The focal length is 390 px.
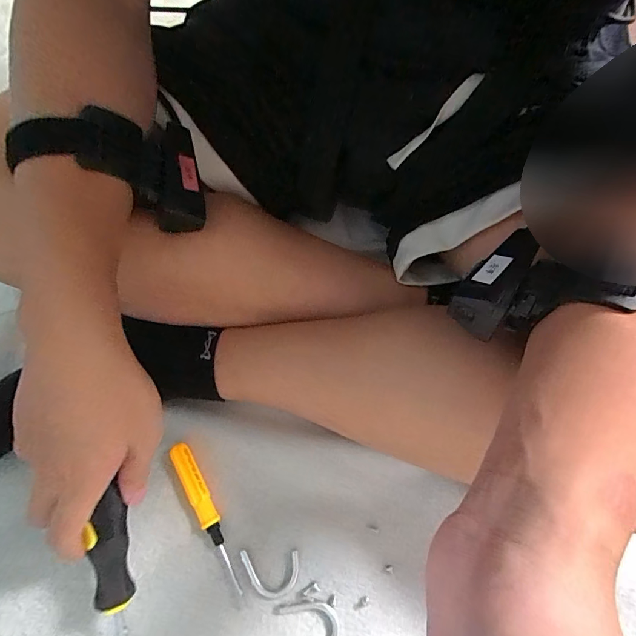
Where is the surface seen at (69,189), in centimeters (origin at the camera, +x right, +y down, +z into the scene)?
(-13.9, -7.2, 21.8)

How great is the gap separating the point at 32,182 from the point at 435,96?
349mm

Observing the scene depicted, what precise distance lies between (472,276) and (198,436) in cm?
24.6

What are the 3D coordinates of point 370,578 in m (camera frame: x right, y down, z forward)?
(0.040, 0.198, 0.294)

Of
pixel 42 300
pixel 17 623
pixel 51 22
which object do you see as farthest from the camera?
pixel 17 623

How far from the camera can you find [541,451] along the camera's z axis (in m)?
0.15

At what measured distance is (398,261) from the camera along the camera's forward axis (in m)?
0.33

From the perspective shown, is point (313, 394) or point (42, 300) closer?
point (42, 300)

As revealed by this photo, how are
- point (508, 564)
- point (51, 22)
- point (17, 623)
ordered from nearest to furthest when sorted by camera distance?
point (508, 564)
point (51, 22)
point (17, 623)

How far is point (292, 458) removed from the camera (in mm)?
324

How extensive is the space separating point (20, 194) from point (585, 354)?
12.10 inches

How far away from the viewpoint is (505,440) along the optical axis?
6.49 inches

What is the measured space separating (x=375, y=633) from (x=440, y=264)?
288 millimetres

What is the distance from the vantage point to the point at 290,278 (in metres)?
0.32

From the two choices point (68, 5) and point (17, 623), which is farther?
point (17, 623)

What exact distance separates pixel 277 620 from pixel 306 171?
1.349 ft

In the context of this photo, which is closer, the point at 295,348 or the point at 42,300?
the point at 42,300

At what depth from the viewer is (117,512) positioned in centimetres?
25.4

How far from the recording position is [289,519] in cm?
30.9

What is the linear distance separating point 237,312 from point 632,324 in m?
0.25

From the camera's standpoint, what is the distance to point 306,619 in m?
0.28

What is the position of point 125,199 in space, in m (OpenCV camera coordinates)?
(-0.119, -0.073, 0.241)

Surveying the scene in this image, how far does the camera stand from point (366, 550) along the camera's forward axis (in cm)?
30.2
